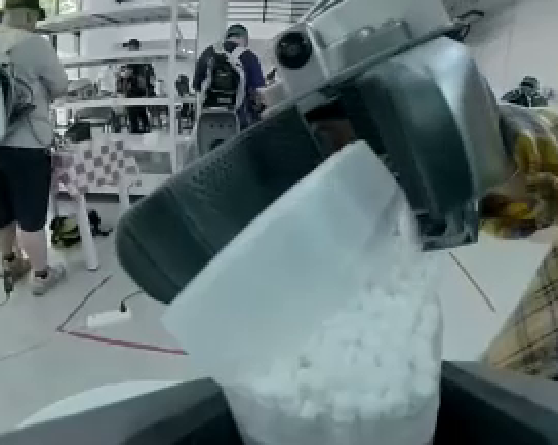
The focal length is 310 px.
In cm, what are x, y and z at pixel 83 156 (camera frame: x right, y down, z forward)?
(-118.7, -38.2, 177.3)

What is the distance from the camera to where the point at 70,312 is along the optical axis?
159.1cm

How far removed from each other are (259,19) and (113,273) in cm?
806.1

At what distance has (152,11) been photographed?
252.7 centimetres

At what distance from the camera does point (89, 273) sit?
6.363 feet

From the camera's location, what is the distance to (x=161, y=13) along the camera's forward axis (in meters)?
2.590

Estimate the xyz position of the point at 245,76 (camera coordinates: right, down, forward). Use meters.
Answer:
(-0.267, -1.032, 2.122)

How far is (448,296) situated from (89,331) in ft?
6.617

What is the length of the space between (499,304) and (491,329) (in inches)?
10.80

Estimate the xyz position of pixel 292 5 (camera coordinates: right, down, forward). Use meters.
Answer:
(0.139, -5.927, 7.493)

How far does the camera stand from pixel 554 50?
2.320 meters

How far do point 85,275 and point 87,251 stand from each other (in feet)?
0.514

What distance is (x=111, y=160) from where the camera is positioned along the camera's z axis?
6.831ft

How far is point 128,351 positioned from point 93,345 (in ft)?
0.632

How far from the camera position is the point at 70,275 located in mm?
1913

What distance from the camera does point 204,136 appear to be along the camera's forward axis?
7.144 ft

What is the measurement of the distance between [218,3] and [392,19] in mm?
3289

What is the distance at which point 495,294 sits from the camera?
166.2cm
